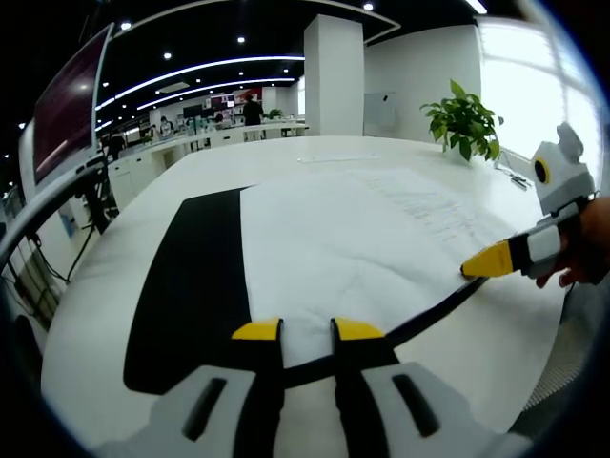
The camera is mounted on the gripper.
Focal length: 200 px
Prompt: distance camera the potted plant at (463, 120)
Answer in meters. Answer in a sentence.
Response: From where the picture was taken, the potted plant at (463, 120) is about 0.546 meters away.

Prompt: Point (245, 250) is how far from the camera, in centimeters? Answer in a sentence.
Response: In this image, the depth of point (245, 250) is roughly 18.9 centimeters.

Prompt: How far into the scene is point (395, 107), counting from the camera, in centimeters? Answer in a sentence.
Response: Seen from the camera, point (395, 107) lies at a depth of 261.7 centimeters.

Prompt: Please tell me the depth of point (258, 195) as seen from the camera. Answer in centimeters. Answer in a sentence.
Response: Looking through the camera, point (258, 195) is about 30.5 centimeters away.

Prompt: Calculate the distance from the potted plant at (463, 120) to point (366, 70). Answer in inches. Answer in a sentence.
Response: Point (366, 70) lies at a distance from the potted plant at (463, 120) of about 145.4 inches.

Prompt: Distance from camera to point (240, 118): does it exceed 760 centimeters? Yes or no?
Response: No.

